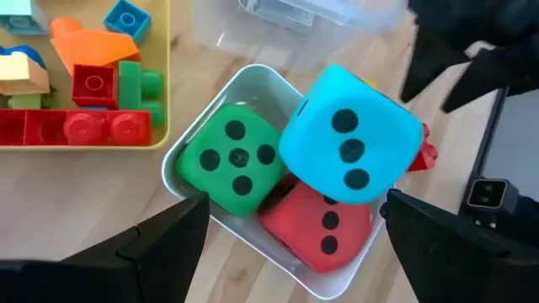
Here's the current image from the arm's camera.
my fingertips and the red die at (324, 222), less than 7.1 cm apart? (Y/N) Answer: N
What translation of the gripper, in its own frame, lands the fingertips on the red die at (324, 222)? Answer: right: 3.7 cm, down: 8.6 cm, forward: 11.3 cm
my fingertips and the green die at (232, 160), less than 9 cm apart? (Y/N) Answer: N
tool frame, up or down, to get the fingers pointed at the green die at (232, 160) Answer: down
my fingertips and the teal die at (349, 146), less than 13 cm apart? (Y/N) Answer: Y
